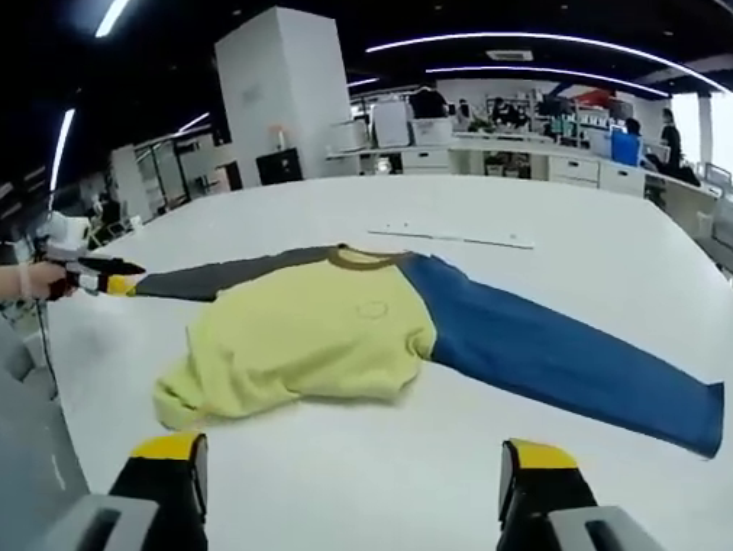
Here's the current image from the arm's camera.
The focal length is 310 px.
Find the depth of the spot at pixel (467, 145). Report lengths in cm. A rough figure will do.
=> 220 cm
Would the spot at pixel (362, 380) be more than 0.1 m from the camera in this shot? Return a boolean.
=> true
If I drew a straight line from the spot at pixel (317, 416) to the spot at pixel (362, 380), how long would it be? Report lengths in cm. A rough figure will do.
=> 5 cm
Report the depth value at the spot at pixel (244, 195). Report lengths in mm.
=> 1339 mm
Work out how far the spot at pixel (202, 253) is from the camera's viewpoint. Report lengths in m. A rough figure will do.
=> 0.63 m
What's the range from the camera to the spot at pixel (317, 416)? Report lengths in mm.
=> 214 mm
